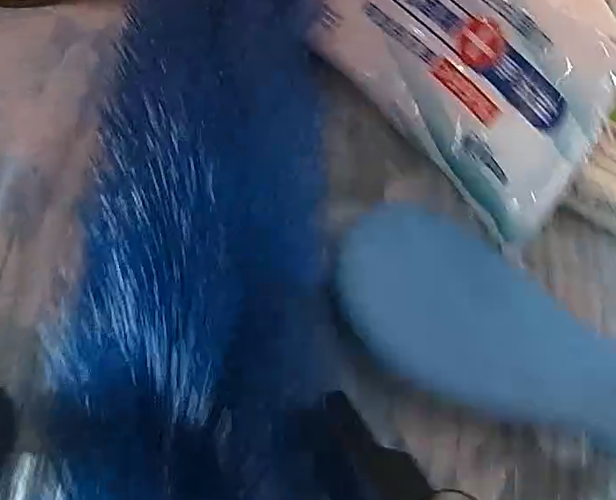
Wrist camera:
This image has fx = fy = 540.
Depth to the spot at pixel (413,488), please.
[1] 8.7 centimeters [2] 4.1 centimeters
[1] 8.7 centimeters
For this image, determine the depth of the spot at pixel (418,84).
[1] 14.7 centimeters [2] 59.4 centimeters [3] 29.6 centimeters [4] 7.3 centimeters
[1] 14.7 centimeters
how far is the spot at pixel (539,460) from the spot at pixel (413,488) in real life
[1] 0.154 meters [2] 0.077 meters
[2] 0.077 meters
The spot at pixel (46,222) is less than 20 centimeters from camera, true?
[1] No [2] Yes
[2] Yes
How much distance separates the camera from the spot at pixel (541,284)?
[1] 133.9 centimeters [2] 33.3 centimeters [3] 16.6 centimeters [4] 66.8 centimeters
[3] 16.6 centimeters
